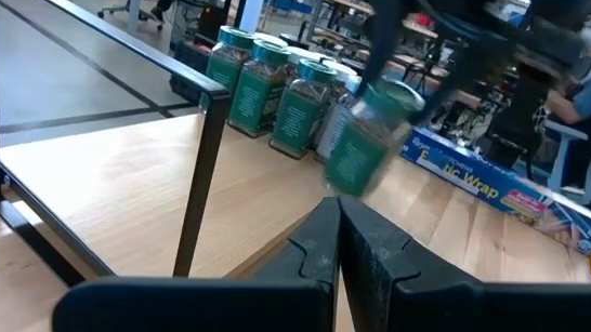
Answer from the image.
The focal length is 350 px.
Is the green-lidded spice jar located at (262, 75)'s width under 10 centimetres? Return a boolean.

true

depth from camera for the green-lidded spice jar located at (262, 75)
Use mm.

388 millimetres

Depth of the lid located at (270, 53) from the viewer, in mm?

383 millimetres

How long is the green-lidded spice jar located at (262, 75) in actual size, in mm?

107 millimetres

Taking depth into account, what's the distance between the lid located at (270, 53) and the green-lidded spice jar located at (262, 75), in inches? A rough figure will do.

1 inch

